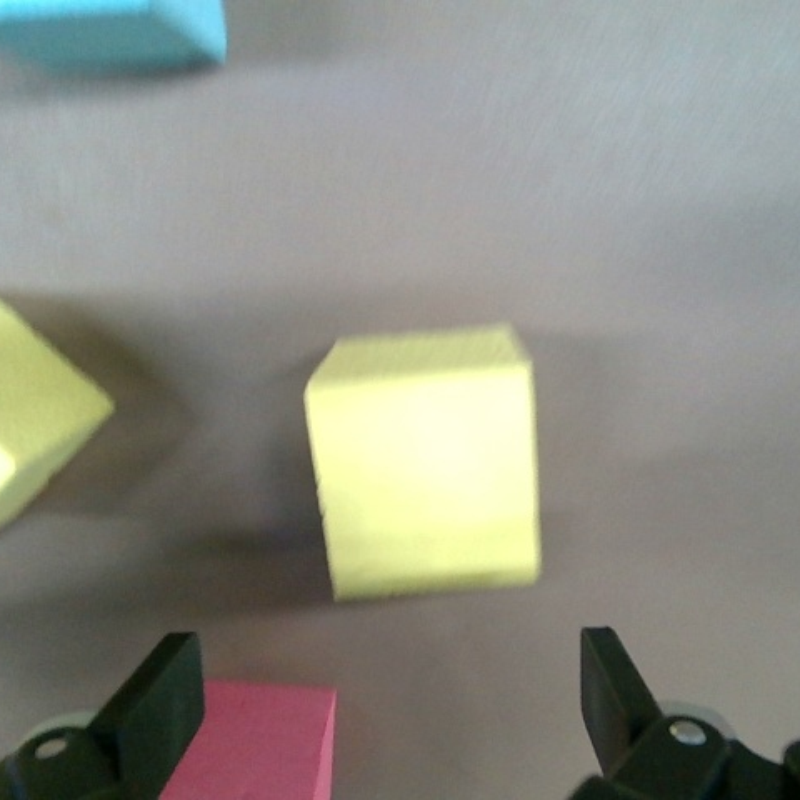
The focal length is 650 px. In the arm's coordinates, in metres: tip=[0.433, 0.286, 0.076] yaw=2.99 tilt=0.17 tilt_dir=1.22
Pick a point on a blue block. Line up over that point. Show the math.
Blue block: at (62, 34)
Going straight down, the gripper lands at: (399, 587)
Error right in the picture ~ -0.081 m
Error up in the picture ~ 0.147 m
Picture right, in the arm's axes = (cos(yaw), sin(yaw)) = (cos(2.99), sin(2.99)) = (-0.989, 0.151)
Picture up, in the arm's axes = (-sin(yaw), cos(yaw)) = (-0.151, -0.989)
Move = error right * picture right + error up * picture up = -0.081 * (-0.989, 0.151) + 0.147 * (-0.151, -0.989) = (0.058, -0.158) m
New position = tip + move = (0.433, 0.286) + (0.058, -0.158) = (0.491, 0.128) m
Length of the move = sqrt(0.058**2 + (-0.158)**2) = 0.168 m
Lined up already (within 0.02 m)? 0.168 >= 0.02, so no
